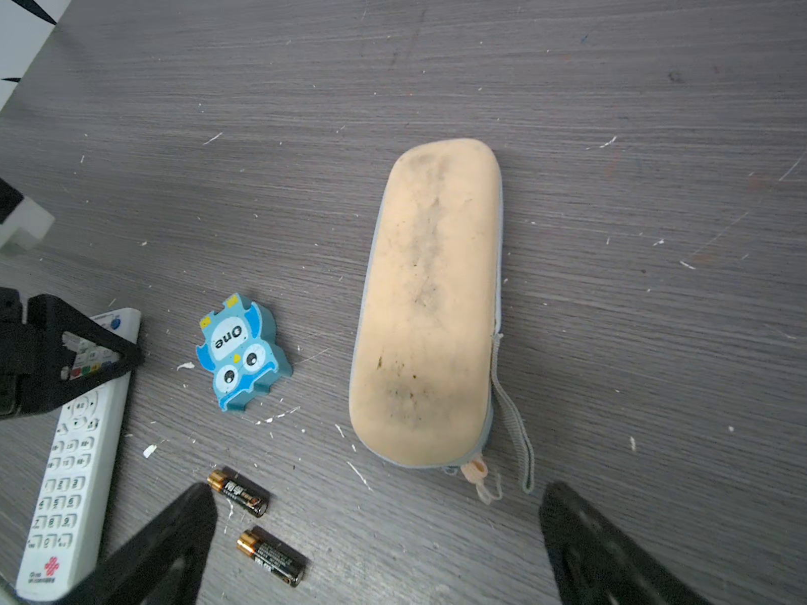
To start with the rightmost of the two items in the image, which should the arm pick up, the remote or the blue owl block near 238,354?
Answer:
the blue owl block
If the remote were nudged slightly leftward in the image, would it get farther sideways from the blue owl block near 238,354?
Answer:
yes
